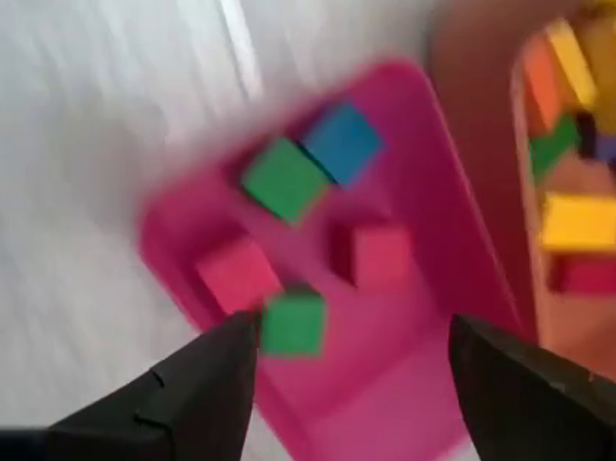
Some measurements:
Which way, right or left in the image, would the yellow block at pixel (585, 218) be shoved if the small green cube at pixel (294, 313) were pushed straight into it?
=> right
If a box is put right beside the yellow block at pixel (585, 218) on its right-hand side in the picture, is it horizontally closer to the small green cube at pixel (294, 313) than the yellow block at pixel (585, 218) is?
=> no
If you crop this photo from the top edge downward, is the small green cube at pixel (294, 313) the last of the two to be cut away, compared with the yellow block at pixel (585, 218)?
=> yes
